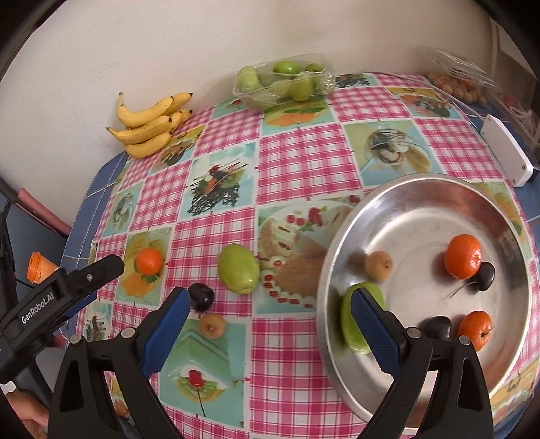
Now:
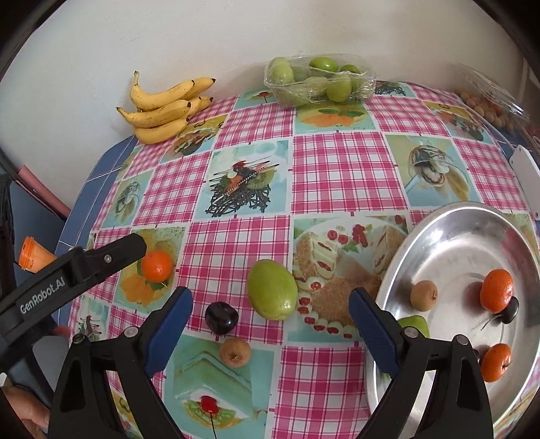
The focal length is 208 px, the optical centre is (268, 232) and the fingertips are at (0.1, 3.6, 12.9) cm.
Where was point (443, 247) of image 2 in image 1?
[399, 219]
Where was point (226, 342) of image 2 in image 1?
[204, 316]
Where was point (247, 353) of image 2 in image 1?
[222, 324]
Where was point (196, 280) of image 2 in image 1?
[182, 270]
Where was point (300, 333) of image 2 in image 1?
[267, 305]
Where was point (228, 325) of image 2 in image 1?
[205, 301]
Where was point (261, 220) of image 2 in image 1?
[231, 213]
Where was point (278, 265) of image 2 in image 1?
[244, 249]
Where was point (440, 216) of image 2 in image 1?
[387, 190]
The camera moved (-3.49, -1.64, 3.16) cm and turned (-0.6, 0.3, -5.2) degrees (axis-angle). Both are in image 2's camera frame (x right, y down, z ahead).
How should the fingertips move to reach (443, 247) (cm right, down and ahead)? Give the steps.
Match in image 1: (399, 219)
Lens distortion: too large to triangulate
Depth by eye: about 14.1 cm
Right of the camera: about 16.2 cm
Down from the camera: about 1.4 cm
Offset = (right, down, depth) - fingertips = (16.2, 1.4, 14.1) - (0.1, 3.6, 12.9) = (16.1, -2.2, 1.2) cm
Between the fingers? no
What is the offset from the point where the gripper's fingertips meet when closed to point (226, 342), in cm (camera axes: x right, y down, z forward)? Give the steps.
Match in image 1: (204, 316)
Lens distortion: too large to triangulate
Depth by eye: about 14.7 cm
Right of the camera: about -3.4 cm
Down from the camera: about 8.8 cm
Offset = (right, down, depth) - fingertips = (-3.4, 8.8, 14.7) - (0.1, 3.6, 12.9) = (-3.5, 5.2, 1.8) cm
Between the fingers? no
